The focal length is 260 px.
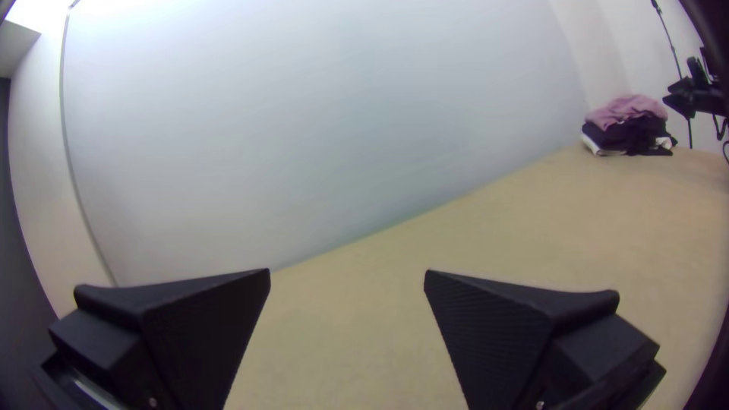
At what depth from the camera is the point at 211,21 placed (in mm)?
432

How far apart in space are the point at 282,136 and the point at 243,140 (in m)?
0.086

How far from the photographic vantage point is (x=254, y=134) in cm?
52.2

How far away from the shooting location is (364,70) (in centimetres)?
53.5

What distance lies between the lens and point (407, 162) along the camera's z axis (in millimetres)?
597

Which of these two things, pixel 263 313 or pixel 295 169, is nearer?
pixel 263 313

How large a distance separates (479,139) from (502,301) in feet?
2.250

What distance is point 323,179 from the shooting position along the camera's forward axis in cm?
56.9

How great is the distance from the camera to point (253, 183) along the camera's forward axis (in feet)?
1.779

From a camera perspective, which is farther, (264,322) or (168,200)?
(168,200)

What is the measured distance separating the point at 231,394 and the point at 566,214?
0.533m

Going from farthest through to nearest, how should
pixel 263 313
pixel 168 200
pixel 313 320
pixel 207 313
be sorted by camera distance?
1. pixel 168 200
2. pixel 263 313
3. pixel 313 320
4. pixel 207 313

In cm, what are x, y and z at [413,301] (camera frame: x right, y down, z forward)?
(8.2, 11.2, 29.9)

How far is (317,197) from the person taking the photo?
0.574m

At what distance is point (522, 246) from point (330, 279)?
305 millimetres

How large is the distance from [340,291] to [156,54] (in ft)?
2.189

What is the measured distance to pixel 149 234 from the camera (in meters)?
0.518

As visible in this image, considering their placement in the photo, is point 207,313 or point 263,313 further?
point 263,313

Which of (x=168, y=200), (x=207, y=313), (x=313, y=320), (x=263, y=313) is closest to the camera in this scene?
(x=207, y=313)

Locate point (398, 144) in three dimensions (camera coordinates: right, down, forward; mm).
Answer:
(121, -151, 585)

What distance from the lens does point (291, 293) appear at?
422mm

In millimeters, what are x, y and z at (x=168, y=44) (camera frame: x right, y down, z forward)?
(-420, -394, 421)

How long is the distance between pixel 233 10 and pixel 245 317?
655 millimetres
